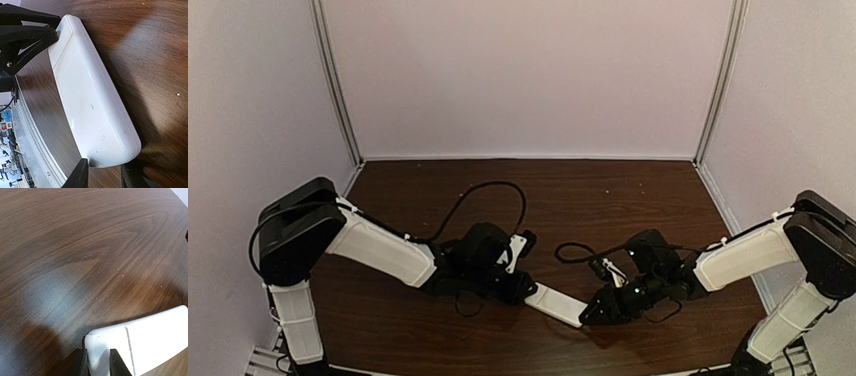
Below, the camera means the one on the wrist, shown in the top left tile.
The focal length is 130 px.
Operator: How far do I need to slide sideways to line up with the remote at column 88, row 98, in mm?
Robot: 11 to the left
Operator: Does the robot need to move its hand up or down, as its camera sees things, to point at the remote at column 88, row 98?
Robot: up
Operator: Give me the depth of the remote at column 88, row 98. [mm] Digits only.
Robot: 88
